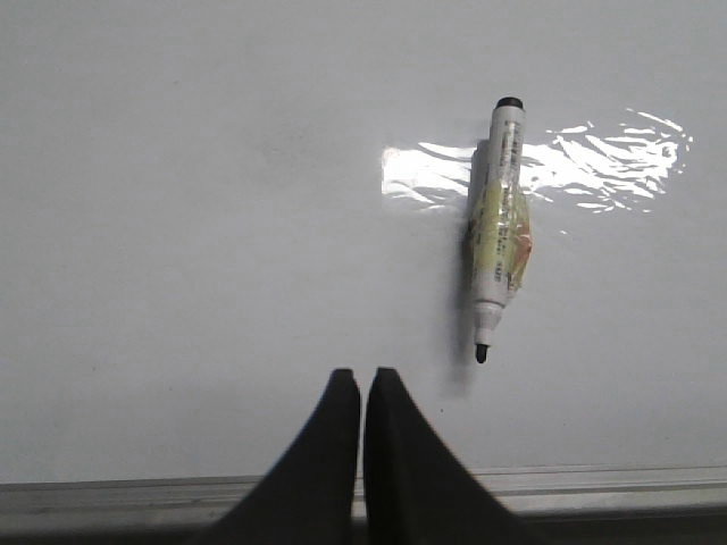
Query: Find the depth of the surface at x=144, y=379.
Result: 9.6 inches
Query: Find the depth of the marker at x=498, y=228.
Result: 9.7 inches
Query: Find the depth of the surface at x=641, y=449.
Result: 9.8 inches
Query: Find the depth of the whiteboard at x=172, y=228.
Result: 10.5 inches
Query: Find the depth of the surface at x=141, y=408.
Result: 9.4 inches
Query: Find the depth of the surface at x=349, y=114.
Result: 11.5 inches
